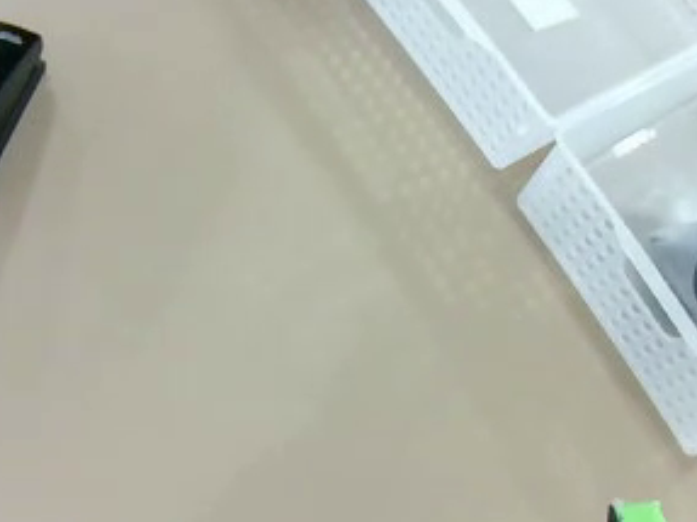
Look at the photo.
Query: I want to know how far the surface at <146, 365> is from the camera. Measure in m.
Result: about 0.429 metres
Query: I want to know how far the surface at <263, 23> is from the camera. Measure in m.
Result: about 0.539 metres
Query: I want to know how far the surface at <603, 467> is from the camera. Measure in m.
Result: about 0.488 metres
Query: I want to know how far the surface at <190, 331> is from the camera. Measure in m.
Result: about 0.443 metres
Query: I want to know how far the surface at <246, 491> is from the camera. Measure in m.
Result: about 0.419 metres
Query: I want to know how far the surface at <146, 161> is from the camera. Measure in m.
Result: about 0.474 metres
